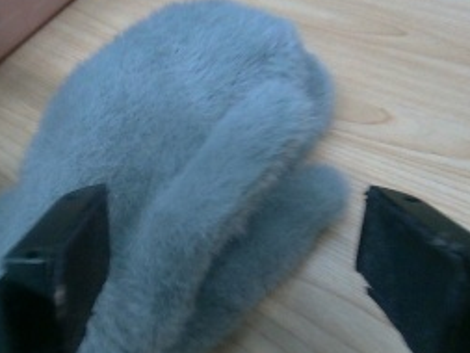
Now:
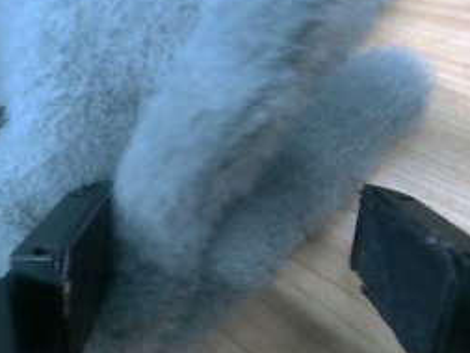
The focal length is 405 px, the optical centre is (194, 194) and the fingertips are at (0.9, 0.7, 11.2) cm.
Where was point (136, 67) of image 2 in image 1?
[154, 158]
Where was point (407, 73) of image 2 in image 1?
[333, 182]
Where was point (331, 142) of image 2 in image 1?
[284, 226]
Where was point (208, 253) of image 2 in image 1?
[207, 284]
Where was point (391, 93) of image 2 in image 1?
[322, 195]
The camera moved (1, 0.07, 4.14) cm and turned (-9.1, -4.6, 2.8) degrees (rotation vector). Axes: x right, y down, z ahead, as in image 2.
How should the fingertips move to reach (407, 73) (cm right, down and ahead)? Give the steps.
In image 1: (333, 182)
Lens distortion: small
Without the rotation = (333, 182) rotated by (9.1, 4.6, -2.8) degrees = (371, 107)
Parallax in x = 371 − 407 = -36 px
Pixels from centre = 371 − 194 = 177 px
Depth = (focal length × move right − pixels from centre × move ahead) / parallax = (405 × 1 − 177 × 4.14) / (-36) = (405 − 732.78) / (-36) = -327.78 / (-36) = 9.1 cm
Right of the camera = (x − centre x) × depth / focal length = (407 − 194) × 9.1 / 405 = 4.8 cm
Down from the camera = (y − centre y) × depth / focal length = (73 − 194) × 9.1 / 405 = -2.7 cm
From the fingertips = (right, down, depth) − fingertips = (4.8, -2.7, 9.1) − (0.9, 0.7, 11.2) = (3.9, -3.4, -2.1) cm
Is that point where the fingertips would close? no
